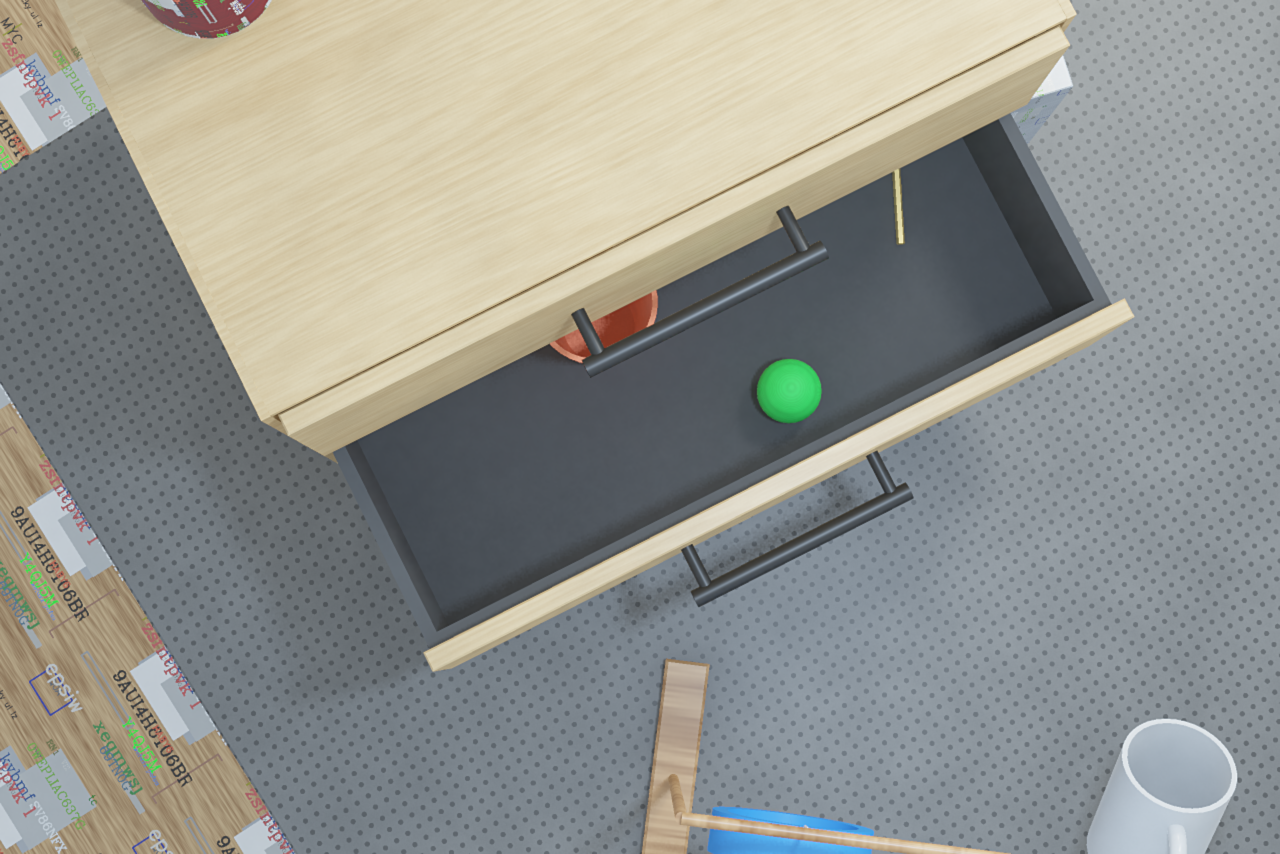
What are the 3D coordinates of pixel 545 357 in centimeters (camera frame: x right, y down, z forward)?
(-5.9, -4.4, 140.6)

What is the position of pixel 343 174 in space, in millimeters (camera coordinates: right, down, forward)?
(-151, -128, 1136)

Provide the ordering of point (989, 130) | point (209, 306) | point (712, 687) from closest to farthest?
point (209, 306) < point (989, 130) < point (712, 687)

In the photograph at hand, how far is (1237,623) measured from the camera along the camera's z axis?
153.7 centimetres

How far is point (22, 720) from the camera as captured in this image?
97.13 inches

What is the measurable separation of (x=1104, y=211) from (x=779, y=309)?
294mm

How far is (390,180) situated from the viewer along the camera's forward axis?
1135mm

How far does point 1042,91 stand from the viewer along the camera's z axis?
1391mm

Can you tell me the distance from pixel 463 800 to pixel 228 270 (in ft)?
1.72

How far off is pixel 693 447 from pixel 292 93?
1.252 ft

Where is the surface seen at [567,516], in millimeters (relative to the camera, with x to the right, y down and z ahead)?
(-45, 56, 1396)

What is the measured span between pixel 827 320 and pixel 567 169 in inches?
12.56

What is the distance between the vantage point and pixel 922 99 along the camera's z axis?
114.6 centimetres

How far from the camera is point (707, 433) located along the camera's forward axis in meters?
1.40

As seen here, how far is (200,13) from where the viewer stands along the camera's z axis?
109.3cm

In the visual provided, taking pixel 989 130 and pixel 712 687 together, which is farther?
pixel 712 687

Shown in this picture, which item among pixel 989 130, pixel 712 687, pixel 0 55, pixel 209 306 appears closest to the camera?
pixel 209 306

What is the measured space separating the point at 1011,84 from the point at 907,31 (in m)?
0.07

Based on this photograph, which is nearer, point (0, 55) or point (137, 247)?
point (137, 247)

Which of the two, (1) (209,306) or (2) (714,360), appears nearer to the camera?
(1) (209,306)

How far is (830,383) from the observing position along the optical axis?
1404 mm

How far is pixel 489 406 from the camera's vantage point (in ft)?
4.60

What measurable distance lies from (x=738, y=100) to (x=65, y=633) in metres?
1.55
